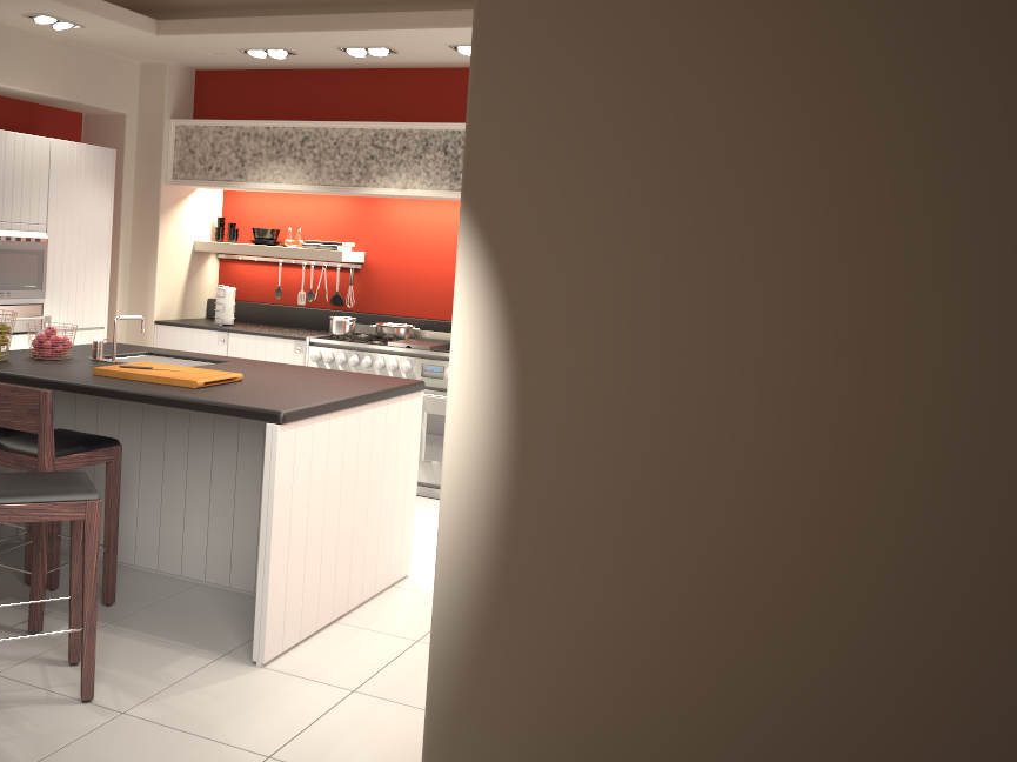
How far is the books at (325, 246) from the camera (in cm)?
815.2
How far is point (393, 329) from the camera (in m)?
7.760
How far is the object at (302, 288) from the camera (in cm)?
848.2
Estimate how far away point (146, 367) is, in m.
4.829
